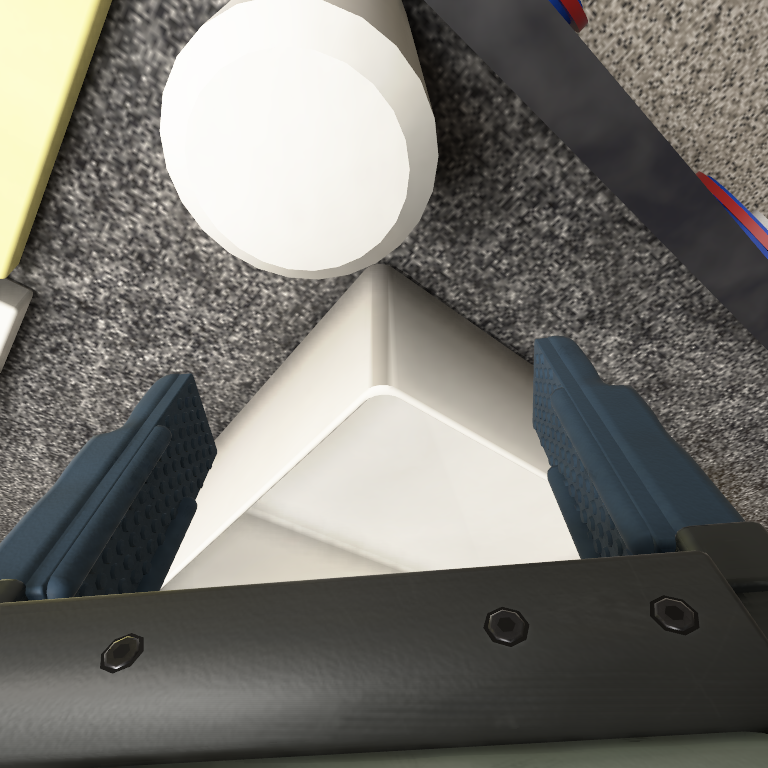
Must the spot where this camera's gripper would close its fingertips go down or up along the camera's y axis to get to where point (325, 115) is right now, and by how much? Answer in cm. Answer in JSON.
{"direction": "up", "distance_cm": 8.3}

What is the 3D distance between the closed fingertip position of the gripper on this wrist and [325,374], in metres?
0.219

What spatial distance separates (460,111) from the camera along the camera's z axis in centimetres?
33.3

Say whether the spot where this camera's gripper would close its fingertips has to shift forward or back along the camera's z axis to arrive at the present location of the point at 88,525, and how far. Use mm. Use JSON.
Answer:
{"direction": "back", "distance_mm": 57}

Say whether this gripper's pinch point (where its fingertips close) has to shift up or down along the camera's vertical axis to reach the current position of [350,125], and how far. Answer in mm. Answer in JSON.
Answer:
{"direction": "up", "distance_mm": 81}

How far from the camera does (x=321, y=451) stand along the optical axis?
0.551 meters

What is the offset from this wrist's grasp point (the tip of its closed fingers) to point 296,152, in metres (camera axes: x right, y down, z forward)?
(-0.022, -0.075, 0.010)

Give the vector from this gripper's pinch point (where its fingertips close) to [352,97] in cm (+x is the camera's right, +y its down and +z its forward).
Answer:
(-0.4, -8.7, 0.0)

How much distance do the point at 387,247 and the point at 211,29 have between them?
8.3cm

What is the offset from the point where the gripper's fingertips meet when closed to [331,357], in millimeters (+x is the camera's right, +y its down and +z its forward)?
(-32, -23, 222)

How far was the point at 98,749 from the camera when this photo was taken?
5.1 centimetres

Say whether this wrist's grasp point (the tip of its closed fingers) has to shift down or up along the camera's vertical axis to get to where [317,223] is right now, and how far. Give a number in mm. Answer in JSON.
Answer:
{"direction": "up", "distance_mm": 58}

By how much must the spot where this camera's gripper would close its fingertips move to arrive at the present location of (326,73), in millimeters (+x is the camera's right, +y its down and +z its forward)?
(-11, -91, -5)

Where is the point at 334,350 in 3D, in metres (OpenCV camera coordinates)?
(-0.035, -0.024, 0.377)

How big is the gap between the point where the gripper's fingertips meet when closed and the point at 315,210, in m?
0.068

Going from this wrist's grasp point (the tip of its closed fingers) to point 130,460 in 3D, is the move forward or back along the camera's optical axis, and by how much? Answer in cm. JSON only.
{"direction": "back", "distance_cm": 4.0}

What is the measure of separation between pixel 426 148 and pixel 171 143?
80 mm

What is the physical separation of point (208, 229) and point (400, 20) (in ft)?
0.369

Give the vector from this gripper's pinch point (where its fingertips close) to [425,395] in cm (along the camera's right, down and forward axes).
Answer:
(3.0, 0.3, 16.8)

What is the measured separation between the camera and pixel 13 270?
404mm
